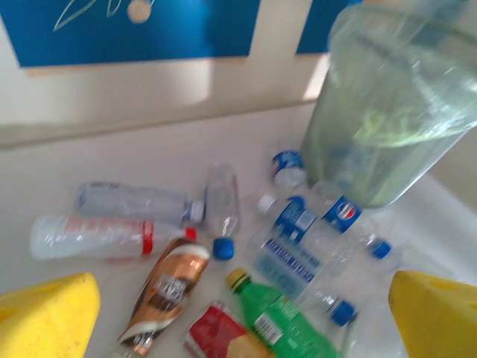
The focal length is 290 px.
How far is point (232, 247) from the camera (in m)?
0.415
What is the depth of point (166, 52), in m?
0.544
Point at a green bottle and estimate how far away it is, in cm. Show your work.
Pixel: (272, 315)
Opposite edges: (261, 337), (294, 305)
Size in pixels = sqrt((294 - 261)^2 + (337 - 305)^2) = 46 px
Real size ≈ 5.3 cm
Depth = focal length * real size / size in pixels = 290 * 5.3 / 46 = 33.4 cm
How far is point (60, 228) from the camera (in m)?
0.357
